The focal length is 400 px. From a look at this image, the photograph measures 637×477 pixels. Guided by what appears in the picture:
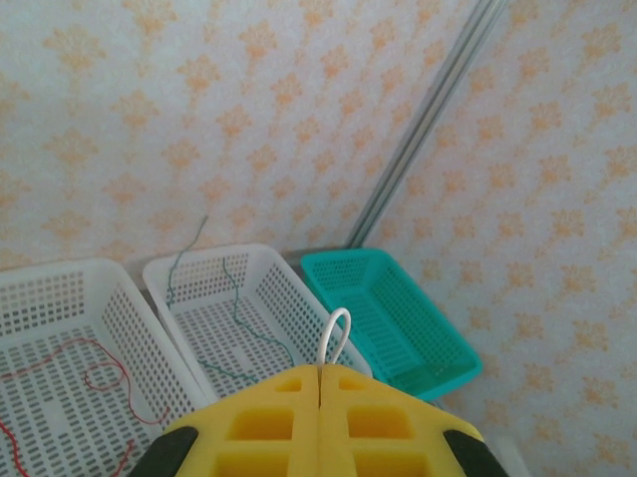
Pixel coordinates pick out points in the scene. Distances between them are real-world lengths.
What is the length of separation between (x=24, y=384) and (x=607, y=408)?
2.862ft

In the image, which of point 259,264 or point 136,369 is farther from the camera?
point 259,264

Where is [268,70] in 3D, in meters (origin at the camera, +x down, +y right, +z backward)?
(-0.244, -0.073, -0.570)

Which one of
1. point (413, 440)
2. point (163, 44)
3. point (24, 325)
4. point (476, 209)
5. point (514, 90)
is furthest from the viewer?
point (476, 209)

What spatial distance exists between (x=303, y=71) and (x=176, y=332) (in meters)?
0.43

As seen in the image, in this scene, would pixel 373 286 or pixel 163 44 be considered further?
pixel 373 286

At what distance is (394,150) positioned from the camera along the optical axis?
0.87 meters

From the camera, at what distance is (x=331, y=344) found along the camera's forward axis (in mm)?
680

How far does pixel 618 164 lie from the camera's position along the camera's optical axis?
604 millimetres

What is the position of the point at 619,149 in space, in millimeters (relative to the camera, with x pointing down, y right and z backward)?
(-135, 459, -602)

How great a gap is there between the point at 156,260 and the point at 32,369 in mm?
222

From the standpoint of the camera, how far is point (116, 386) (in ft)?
1.83

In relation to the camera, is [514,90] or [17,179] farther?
[514,90]

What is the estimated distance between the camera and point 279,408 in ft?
0.23

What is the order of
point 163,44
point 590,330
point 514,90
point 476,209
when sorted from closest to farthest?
point 163,44
point 590,330
point 514,90
point 476,209

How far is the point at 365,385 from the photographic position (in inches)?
3.15

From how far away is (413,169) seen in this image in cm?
87.8

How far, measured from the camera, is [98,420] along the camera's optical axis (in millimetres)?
517

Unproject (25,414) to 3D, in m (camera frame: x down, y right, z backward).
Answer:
(0.222, -0.370, -0.489)

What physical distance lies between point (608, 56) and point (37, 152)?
31.97 inches

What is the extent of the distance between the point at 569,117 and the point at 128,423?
0.81m

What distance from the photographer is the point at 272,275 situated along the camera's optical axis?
30.47 inches

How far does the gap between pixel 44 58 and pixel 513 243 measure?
0.75 meters
